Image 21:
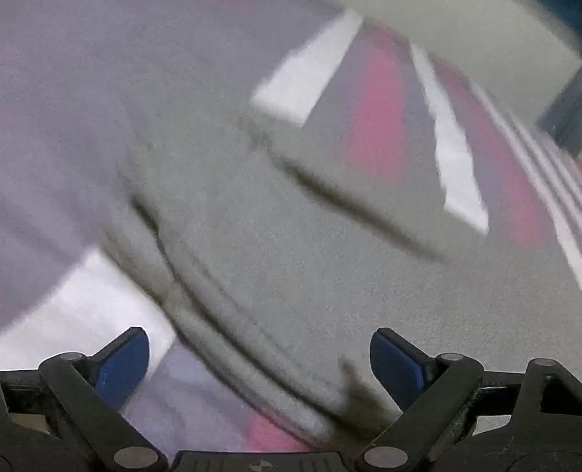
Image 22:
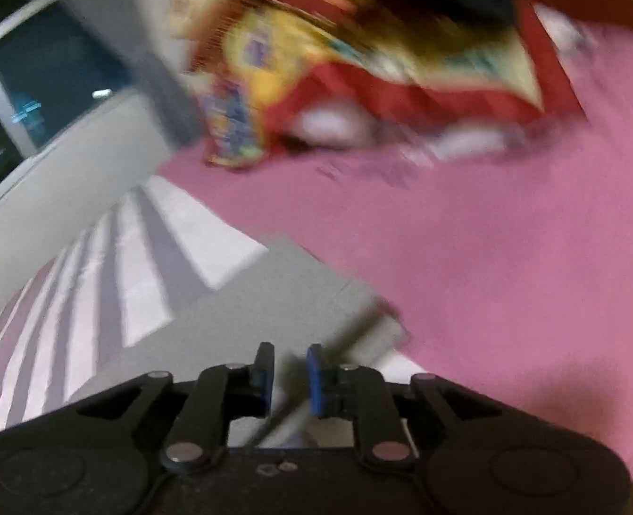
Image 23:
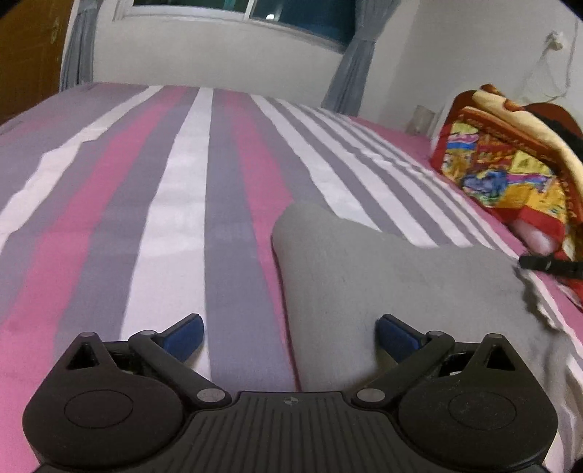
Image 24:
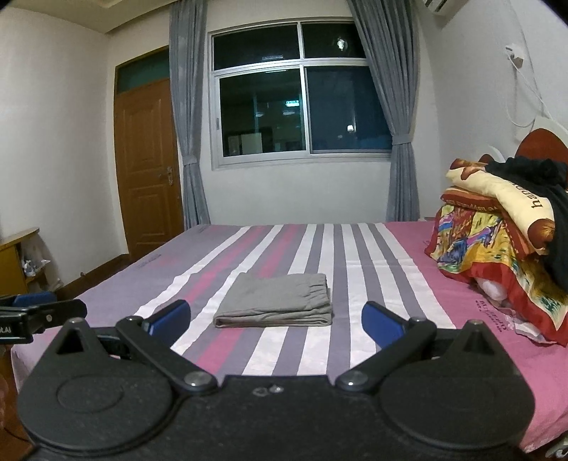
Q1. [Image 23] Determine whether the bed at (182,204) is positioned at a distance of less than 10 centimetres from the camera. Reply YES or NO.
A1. NO

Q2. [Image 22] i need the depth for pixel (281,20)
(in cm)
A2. The camera is separated from pixel (281,20) by 37.2 centimetres.

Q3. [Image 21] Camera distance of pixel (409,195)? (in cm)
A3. Relative to the camera, pixel (409,195) sits at a depth of 31.7 centimetres.

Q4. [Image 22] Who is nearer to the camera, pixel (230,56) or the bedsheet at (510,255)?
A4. Of pixel (230,56) and the bedsheet at (510,255), the shallower in depth is the bedsheet at (510,255).

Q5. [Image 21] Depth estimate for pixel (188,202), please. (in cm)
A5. The distance between the camera and pixel (188,202) comes out to 19.6 centimetres.

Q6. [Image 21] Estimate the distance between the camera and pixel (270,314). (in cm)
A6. The camera is separated from pixel (270,314) by 17.0 centimetres.

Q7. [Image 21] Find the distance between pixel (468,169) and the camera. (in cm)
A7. Relative to the camera, pixel (468,169) sits at a depth of 44.8 centimetres.

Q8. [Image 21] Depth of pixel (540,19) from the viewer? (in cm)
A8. The camera sees pixel (540,19) at a depth of 153.0 centimetres.

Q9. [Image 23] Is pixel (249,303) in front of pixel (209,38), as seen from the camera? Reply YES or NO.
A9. YES

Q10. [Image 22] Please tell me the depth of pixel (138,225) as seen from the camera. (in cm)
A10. The range from the camera to pixel (138,225) is 62.0 centimetres.

